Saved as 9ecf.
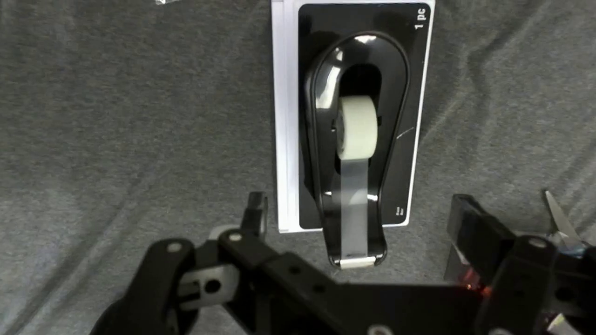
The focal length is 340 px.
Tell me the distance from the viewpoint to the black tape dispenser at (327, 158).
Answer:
The camera is 24.8 centimetres from the black tape dispenser at (327, 158).
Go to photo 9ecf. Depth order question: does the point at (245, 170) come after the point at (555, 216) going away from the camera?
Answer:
No
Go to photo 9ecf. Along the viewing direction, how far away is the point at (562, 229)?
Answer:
Depth: 37.7 centimetres.
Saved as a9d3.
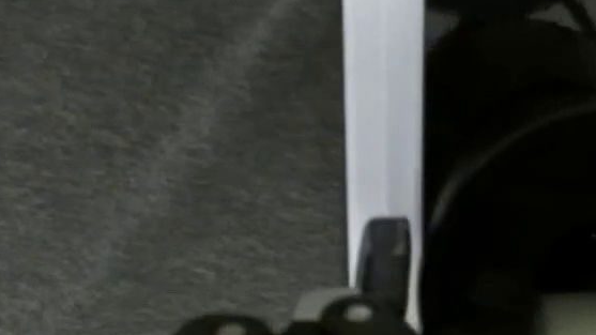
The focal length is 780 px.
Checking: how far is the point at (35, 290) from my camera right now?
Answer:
About 22.7 centimetres.
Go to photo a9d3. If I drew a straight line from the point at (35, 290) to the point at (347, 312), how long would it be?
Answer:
Close to 13.2 centimetres.
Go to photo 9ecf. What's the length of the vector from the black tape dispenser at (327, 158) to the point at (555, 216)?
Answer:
The distance is about 29.3 centimetres.
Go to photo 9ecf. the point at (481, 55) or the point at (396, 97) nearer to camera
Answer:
Closer: the point at (396, 97)
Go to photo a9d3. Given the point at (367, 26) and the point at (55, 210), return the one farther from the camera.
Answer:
I'd go with the point at (55, 210).
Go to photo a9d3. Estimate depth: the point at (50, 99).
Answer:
I'd say 21.2 centimetres.
